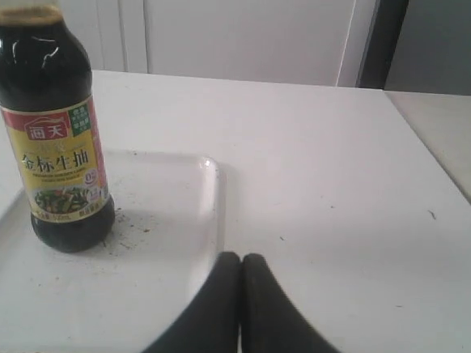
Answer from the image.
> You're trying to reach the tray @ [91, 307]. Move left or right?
left
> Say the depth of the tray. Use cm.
29.8 cm
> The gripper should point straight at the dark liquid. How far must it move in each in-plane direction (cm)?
left 12.9 cm and up 4.6 cm
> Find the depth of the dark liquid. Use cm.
26.1 cm
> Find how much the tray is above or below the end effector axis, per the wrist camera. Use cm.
down 12.3 cm
